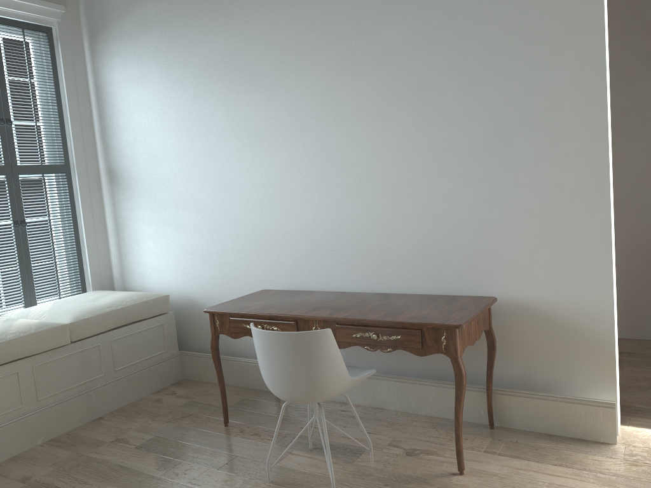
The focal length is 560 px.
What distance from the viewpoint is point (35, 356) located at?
10.1 ft

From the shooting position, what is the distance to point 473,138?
2.78m

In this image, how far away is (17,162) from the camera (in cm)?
376

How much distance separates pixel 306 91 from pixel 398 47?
1.99 feet

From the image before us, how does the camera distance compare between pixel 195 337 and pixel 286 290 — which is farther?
pixel 195 337

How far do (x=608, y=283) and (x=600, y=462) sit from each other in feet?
2.54

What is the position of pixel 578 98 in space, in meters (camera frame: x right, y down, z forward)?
(1.13, -0.65, 2.51)

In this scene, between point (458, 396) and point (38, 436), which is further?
point (38, 436)

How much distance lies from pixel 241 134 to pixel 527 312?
1.98 meters

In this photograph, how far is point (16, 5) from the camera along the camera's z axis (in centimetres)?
379

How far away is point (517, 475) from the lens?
235 centimetres

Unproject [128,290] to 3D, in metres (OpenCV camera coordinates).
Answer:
(-1.51, 0.36, 4.30)

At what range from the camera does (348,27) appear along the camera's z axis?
10.0 ft

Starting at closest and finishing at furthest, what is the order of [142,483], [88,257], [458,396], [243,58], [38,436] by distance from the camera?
1. [458,396]
2. [142,483]
3. [38,436]
4. [243,58]
5. [88,257]

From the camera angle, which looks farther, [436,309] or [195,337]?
[195,337]

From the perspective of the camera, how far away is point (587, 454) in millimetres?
2469

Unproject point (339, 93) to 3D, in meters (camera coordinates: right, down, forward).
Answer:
(0.08, -0.84, 3.13)

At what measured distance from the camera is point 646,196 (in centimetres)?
384

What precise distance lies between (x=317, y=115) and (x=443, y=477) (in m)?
1.99

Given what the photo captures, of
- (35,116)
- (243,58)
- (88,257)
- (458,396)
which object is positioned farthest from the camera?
(88,257)

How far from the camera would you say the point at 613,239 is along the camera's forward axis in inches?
102

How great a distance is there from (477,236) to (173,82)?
89.2 inches

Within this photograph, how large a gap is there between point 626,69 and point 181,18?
117 inches
